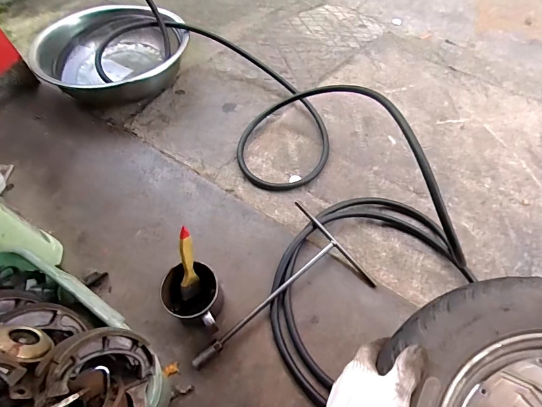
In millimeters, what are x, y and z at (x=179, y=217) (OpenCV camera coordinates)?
(-175, 26, 705)

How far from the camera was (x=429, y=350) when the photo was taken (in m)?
0.38

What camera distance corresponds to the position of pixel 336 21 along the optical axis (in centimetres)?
123.6

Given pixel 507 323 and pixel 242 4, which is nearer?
pixel 507 323

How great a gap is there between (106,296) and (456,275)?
60.6 cm

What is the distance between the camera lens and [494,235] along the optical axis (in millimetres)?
696

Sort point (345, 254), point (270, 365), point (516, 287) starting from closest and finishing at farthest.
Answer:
point (516, 287) → point (270, 365) → point (345, 254)

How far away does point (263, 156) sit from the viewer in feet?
2.60

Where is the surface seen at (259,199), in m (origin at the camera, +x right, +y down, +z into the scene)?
(-0.022, -0.008, 0.729)

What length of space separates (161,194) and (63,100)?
37.6 cm

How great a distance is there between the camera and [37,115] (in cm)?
83.3

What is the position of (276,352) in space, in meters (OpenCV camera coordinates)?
(0.009, 0.232, 0.578)

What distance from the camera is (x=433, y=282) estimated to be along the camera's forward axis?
0.63m

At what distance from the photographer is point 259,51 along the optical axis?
104.3cm

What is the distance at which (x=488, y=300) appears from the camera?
0.40m

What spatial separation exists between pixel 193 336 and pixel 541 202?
718mm

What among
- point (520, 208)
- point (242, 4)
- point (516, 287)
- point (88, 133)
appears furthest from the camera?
point (242, 4)

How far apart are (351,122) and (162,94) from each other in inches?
18.15

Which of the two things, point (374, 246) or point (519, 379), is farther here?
point (374, 246)

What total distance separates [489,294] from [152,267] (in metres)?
0.51

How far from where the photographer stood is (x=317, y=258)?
2.075 ft

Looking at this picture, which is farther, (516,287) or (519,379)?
(516,287)

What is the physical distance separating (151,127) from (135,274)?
36.2cm
